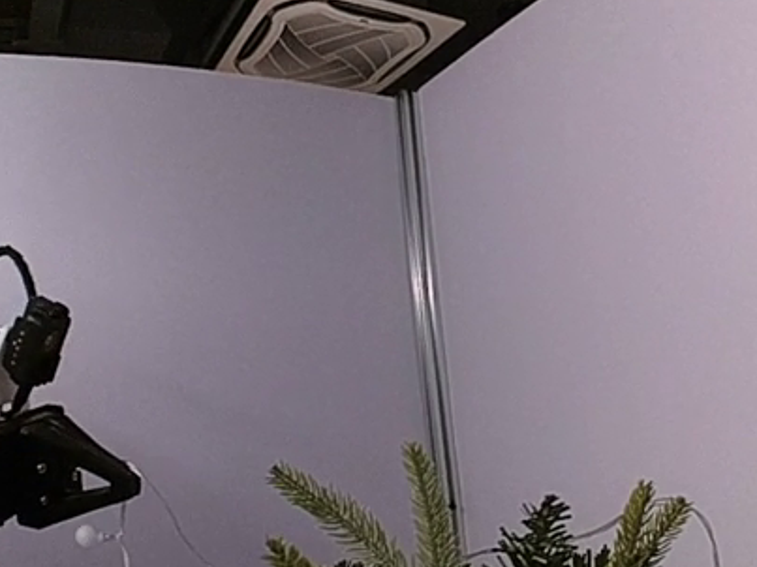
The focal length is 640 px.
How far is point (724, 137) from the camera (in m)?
0.578
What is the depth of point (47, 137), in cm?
67.3
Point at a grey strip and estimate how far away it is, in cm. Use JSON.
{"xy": [419, 243], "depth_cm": 98.1}
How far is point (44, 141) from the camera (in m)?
0.669
